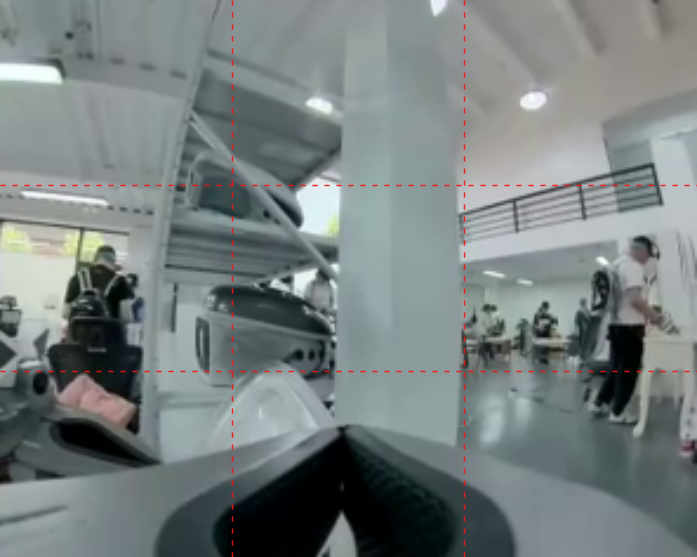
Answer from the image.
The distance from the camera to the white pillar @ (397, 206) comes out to 0.7m.
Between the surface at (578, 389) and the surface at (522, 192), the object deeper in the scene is the surface at (522, 192).
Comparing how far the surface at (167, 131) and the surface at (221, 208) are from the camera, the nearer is the surface at (221, 208).
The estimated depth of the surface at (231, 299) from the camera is 0.8m.
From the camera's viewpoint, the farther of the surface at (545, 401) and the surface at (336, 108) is the surface at (545, 401).
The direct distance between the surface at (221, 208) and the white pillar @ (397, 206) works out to 0.5m.
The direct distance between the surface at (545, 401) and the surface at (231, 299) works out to 3.3m.
